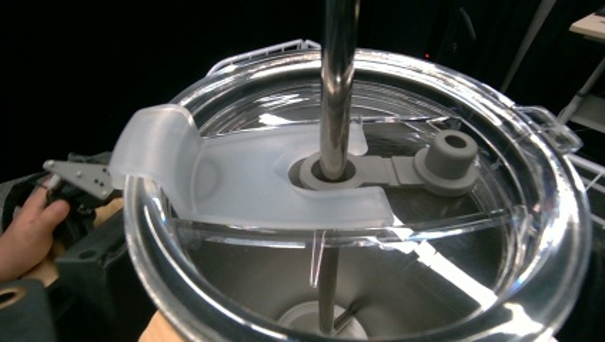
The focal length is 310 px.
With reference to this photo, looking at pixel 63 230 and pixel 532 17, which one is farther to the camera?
pixel 532 17

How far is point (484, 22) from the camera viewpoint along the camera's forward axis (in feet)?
5.279

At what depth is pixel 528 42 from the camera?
1650mm

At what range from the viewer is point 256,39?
5.227 ft

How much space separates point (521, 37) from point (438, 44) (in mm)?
481

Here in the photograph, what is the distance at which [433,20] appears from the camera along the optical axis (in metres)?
1.493

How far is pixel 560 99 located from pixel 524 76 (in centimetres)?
22.0

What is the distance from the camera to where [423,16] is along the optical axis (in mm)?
1512

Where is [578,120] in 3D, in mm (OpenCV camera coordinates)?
(1301, -242, 1441)

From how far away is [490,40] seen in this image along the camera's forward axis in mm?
1723

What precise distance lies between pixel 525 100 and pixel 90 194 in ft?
7.060

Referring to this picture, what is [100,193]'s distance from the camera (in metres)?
0.375

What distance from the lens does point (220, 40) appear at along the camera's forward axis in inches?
57.39

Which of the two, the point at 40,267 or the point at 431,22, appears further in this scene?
the point at 431,22

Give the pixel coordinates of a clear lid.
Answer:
[542, 214]

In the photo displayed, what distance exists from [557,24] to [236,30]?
1.591 metres

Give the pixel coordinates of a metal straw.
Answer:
(337,86)

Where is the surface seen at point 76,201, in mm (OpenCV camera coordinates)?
(-284, 38, 388)

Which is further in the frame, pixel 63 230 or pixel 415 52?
pixel 415 52
